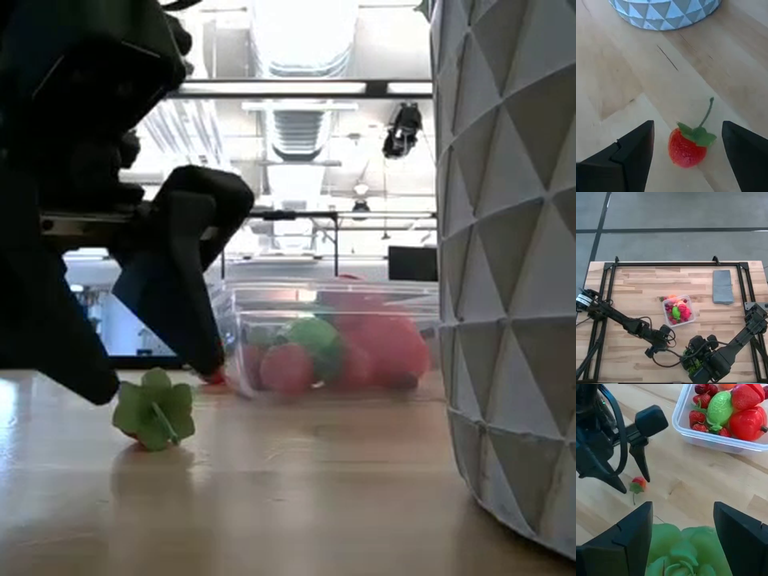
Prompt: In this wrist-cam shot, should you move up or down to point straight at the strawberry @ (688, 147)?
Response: Down.

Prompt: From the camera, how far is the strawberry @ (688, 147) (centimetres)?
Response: 11.0 cm.

